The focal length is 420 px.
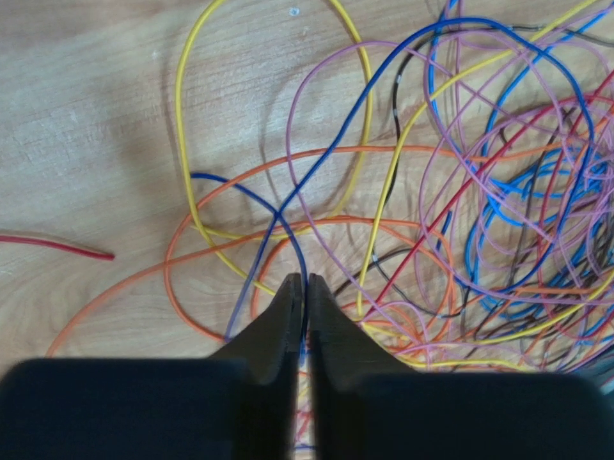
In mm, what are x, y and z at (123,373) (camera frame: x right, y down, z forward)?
(-14, 11, 32)

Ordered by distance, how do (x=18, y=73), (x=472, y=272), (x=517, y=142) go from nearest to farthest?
(x=18, y=73)
(x=517, y=142)
(x=472, y=272)

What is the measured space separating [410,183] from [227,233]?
0.081m

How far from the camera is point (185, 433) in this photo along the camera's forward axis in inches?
1.16

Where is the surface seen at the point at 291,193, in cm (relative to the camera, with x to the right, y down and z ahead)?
(-0.6, -1.4, 16.2)

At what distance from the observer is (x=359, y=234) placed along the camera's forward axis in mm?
180

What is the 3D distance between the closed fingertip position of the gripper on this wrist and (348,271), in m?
0.041

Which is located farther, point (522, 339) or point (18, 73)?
point (522, 339)

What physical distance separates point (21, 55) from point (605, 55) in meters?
0.232

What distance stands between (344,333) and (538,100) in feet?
0.517

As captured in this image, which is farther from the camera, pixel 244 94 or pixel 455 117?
pixel 455 117

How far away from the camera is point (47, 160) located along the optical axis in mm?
128

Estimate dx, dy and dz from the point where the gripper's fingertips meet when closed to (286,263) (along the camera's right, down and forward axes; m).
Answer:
(-0.008, -0.006, 0.024)

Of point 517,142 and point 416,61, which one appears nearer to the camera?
point 416,61

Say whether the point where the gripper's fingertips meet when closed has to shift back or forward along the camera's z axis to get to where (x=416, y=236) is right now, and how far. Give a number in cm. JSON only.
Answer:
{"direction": "forward", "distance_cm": 4.2}

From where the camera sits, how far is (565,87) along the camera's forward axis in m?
0.189

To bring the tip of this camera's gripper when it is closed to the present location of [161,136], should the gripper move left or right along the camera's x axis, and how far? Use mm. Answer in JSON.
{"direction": "left", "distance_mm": 48}

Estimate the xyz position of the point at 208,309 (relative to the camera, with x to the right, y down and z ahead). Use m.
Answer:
(-0.040, 0.032, 0.168)

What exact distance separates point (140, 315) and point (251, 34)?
110 millimetres

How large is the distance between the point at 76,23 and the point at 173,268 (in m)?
0.085

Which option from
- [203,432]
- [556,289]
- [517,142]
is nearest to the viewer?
[203,432]

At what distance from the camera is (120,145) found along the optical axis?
0.440 ft

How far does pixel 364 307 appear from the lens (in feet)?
0.644

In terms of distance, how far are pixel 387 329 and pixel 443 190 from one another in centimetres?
7.4

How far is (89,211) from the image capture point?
0.138m

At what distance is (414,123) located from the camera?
17.0cm

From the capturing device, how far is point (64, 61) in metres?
0.121
